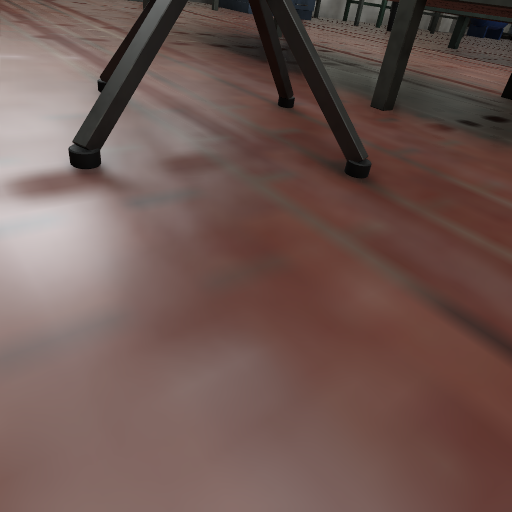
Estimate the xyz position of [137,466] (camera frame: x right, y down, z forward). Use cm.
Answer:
(-5.7, 10.1, 19.2)

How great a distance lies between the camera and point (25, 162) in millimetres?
452

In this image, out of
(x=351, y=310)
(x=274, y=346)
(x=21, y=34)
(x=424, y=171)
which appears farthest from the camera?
(x=21, y=34)

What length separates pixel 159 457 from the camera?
0.645 ft

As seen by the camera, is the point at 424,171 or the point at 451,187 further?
the point at 424,171

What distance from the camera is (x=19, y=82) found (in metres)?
0.723

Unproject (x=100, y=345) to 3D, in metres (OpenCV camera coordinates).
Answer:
(-0.098, 0.056, 0.250)

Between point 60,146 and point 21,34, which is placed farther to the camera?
point 21,34

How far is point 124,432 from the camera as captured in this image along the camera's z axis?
20.5 cm

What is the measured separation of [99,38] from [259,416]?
140.0 centimetres

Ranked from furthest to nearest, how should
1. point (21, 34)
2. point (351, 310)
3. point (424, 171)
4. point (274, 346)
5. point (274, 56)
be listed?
1. point (21, 34)
2. point (274, 56)
3. point (424, 171)
4. point (351, 310)
5. point (274, 346)

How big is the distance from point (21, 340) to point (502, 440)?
0.293m

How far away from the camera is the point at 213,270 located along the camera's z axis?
0.330m

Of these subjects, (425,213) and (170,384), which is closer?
(170,384)

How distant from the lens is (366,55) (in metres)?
1.912

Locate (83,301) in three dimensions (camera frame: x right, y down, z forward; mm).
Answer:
(-121, 32, 280)

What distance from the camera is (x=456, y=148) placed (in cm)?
74.1

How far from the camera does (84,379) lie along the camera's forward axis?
0.228m

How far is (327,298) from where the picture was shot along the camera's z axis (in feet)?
1.046

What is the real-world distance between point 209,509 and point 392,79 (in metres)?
0.931

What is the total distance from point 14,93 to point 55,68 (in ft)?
0.750

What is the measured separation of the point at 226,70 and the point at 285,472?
3.589 ft

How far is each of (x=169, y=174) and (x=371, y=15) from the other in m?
6.347
